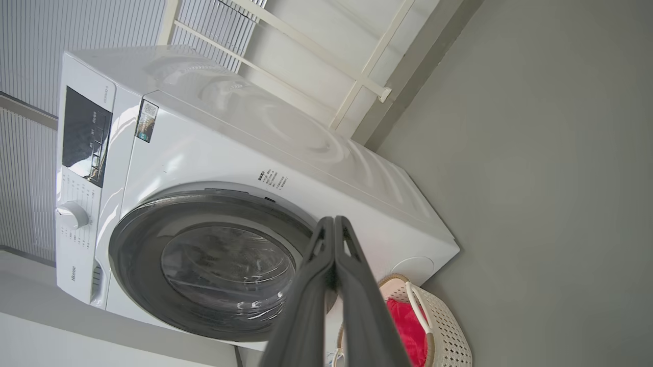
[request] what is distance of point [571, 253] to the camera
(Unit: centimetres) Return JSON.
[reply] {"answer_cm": 38.3}
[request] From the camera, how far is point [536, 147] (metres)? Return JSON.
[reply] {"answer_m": 0.510}
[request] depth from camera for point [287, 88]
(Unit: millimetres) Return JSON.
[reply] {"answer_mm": 1165}
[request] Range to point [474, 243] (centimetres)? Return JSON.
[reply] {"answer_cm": 55.5}
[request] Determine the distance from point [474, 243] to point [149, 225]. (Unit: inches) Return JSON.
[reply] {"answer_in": 26.2}
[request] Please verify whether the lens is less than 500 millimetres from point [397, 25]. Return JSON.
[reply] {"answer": false}
